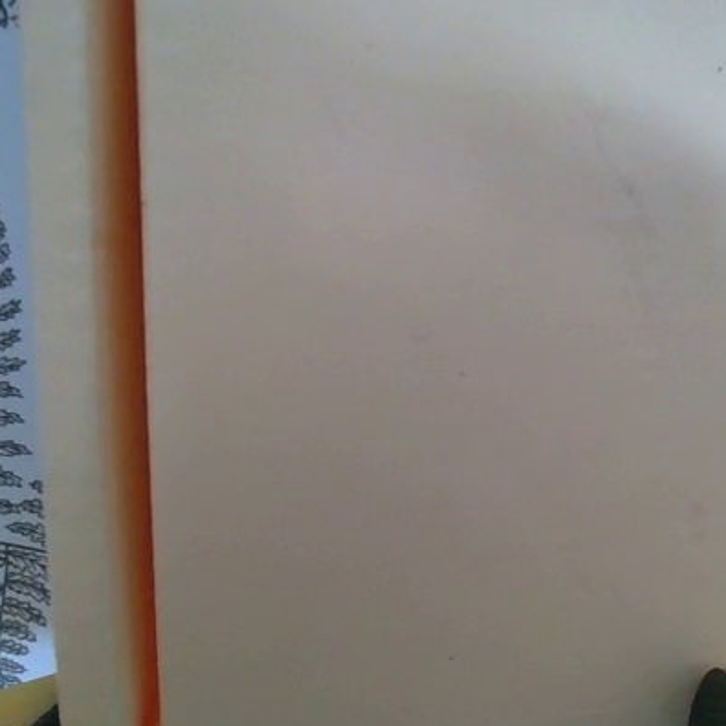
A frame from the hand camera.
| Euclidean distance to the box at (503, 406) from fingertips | 4.1 cm |
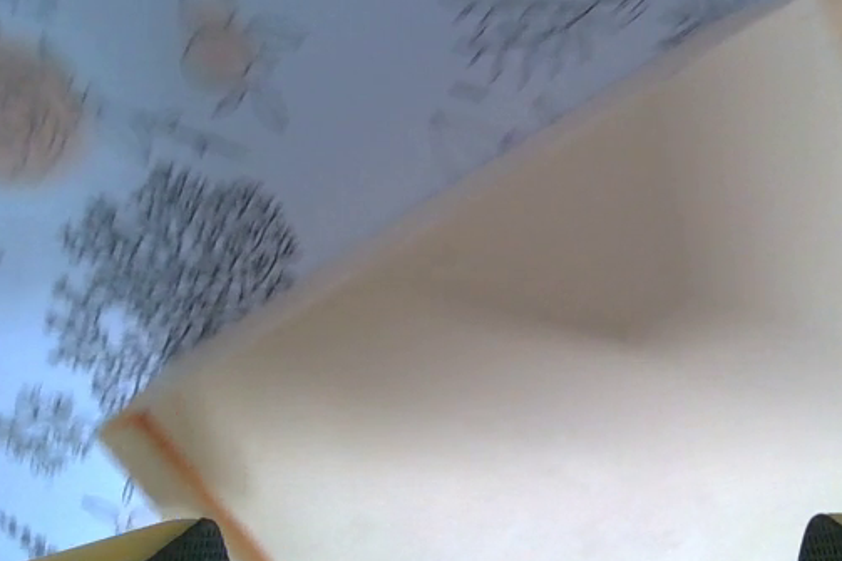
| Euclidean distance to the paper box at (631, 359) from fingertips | 4.2 cm |
